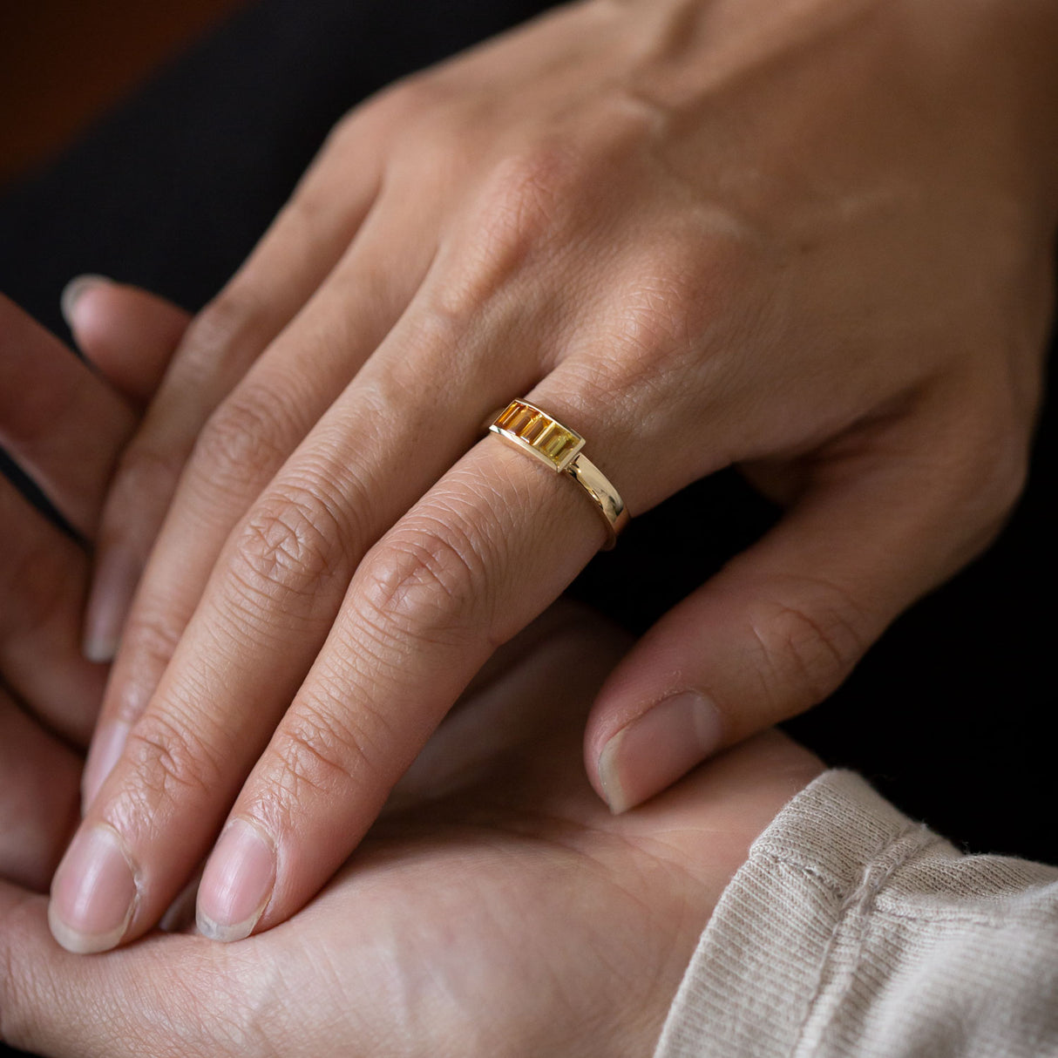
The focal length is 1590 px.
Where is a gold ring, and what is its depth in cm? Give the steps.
Pixel: (561, 457)
Endpoints: (507, 405), (627, 522)
Size in the image = sqrt((627 - 507)^2 + (522 - 405)^2) = 168 px
Physical size ≈ 1.9 cm
Distance = focal length * physical size / size in the image = 1590 * 1.9 / 168 = 18.0 cm
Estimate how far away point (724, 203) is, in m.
0.20
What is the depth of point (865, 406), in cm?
19.5
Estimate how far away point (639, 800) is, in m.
0.18
